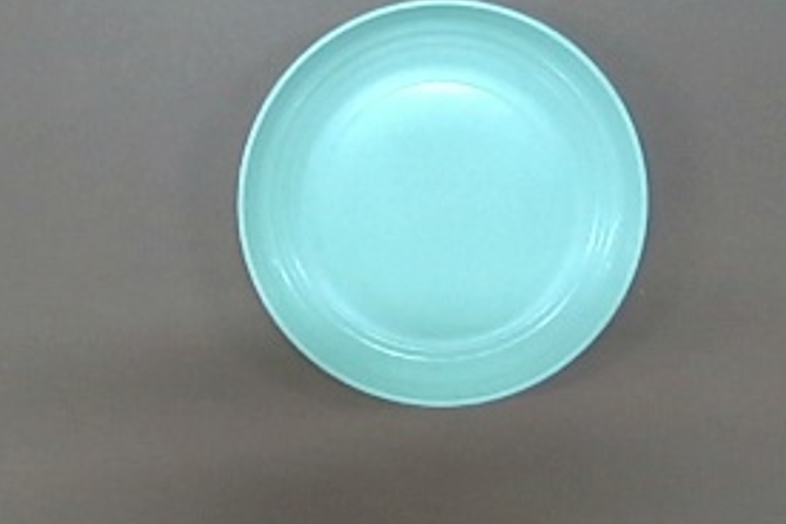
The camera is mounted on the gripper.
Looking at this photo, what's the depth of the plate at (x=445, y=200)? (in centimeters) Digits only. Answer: 55.1
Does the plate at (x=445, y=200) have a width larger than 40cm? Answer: nope
